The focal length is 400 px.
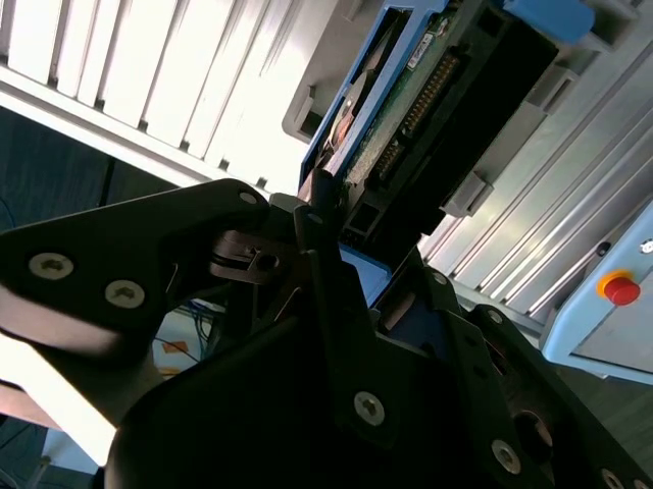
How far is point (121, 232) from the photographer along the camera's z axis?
8.1 cm

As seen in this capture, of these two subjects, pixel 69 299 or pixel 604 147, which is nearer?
pixel 69 299

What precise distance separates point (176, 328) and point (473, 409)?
142.9 centimetres

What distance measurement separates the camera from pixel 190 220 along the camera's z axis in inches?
3.68

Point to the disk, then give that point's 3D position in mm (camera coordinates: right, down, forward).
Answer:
(429,92), at (29, -42, 113)

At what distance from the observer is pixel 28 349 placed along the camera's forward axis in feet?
0.21

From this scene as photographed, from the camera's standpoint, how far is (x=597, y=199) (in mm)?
412

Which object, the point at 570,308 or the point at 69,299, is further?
the point at 570,308

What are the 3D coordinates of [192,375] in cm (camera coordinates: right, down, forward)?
(-2.1, 2.1, 6.5)

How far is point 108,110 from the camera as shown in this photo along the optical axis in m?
0.36

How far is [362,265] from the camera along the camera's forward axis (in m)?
0.13

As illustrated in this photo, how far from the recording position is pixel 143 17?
322 millimetres

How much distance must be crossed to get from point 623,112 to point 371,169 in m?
0.37

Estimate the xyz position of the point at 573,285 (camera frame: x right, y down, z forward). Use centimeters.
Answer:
(29.0, 5.1, 46.8)

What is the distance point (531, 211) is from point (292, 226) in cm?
37.4

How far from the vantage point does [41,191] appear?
127.0 centimetres

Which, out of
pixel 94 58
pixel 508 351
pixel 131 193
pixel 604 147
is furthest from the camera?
pixel 131 193

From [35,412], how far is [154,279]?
3.5 centimetres
